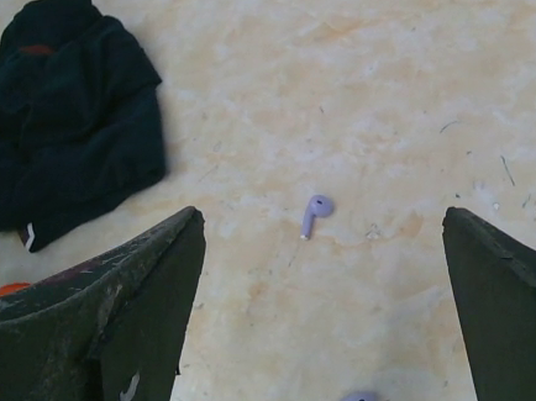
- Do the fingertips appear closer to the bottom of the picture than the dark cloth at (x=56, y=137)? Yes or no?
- Yes
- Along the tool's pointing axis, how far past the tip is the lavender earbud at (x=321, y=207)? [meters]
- 0.107 meters
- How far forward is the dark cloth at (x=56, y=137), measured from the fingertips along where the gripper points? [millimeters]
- 177 millimeters
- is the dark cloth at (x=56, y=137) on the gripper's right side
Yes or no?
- No
